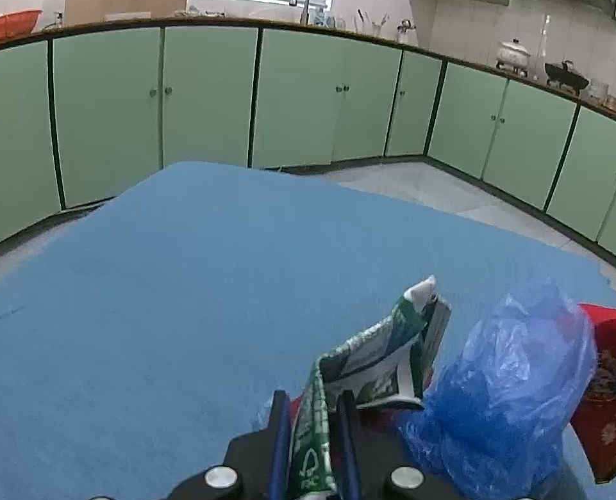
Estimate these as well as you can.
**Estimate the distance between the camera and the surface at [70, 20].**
Roughly 115 cm.

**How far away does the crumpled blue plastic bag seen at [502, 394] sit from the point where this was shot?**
Its depth is about 12 cm.

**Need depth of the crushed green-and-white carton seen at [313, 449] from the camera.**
The depth is 9 cm.

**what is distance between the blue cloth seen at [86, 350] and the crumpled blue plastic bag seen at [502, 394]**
22 cm

